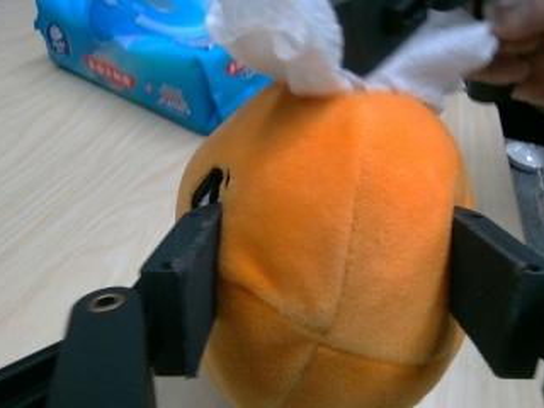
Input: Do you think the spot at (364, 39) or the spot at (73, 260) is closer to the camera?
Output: spot at (364, 39)
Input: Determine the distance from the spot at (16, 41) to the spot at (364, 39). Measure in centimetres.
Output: 42.5
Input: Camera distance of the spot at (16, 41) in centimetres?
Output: 39.1
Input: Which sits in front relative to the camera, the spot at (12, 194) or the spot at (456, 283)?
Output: spot at (456, 283)
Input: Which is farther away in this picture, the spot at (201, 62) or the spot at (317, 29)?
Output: spot at (201, 62)
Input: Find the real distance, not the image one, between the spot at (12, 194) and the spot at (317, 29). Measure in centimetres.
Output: 23.5
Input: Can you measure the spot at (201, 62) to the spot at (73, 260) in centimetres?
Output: 14.9
